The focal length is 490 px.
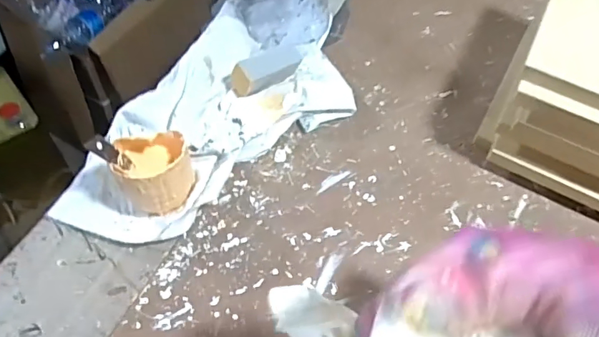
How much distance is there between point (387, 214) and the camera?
0.438 meters

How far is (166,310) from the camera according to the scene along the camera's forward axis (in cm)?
37.7

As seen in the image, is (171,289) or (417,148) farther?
(417,148)

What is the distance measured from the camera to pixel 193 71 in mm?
486

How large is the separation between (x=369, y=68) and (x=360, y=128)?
0.088m

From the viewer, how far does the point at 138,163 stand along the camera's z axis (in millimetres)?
400

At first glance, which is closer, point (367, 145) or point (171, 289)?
point (171, 289)

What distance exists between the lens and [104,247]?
407 mm

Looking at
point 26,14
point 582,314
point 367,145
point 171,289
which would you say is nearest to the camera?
point 582,314

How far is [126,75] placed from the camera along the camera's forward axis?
1141 millimetres

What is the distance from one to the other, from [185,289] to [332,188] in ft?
0.513

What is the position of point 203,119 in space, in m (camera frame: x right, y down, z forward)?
(-0.091, -0.046, 0.464)

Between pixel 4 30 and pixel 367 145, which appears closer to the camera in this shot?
pixel 367 145

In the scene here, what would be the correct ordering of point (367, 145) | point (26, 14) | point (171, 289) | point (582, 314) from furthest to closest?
point (26, 14), point (367, 145), point (171, 289), point (582, 314)

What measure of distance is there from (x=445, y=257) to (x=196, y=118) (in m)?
0.333

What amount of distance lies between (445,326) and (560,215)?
0.361 meters

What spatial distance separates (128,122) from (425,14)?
0.374 metres

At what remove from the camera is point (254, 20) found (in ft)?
1.829

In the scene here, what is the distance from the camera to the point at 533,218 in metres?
0.449

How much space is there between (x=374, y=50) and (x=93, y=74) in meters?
0.898

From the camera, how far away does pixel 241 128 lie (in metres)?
0.453

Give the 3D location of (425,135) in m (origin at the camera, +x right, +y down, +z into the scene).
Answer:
(0.129, -0.034, 0.493)

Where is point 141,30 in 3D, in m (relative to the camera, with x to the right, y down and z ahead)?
(-0.320, -0.278, 0.995)
